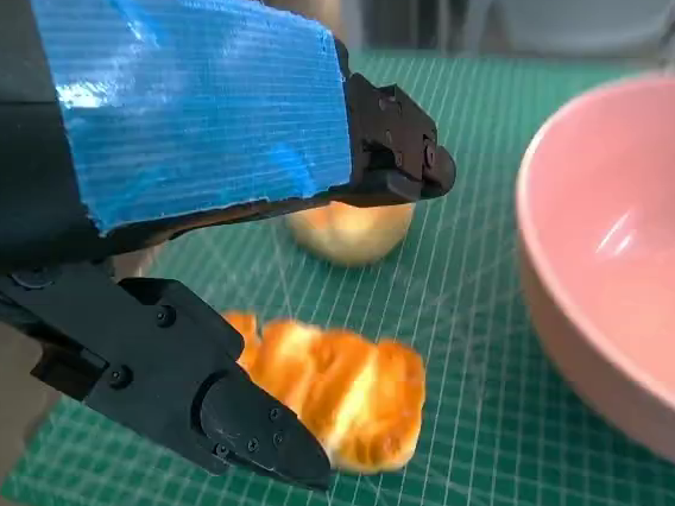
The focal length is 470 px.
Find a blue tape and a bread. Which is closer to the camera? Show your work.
Blue tape: at (202, 100), depth ≈ 6.3 cm
Bread: at (352, 236), depth ≈ 25.9 cm
Comparison: 6.3 < 25.9
Closer to the camera: blue tape
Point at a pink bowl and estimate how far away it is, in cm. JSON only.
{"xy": [624, 202], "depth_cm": 24.7}
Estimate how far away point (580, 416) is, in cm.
21.6
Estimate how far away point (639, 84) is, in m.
0.211
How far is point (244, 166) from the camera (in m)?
0.070
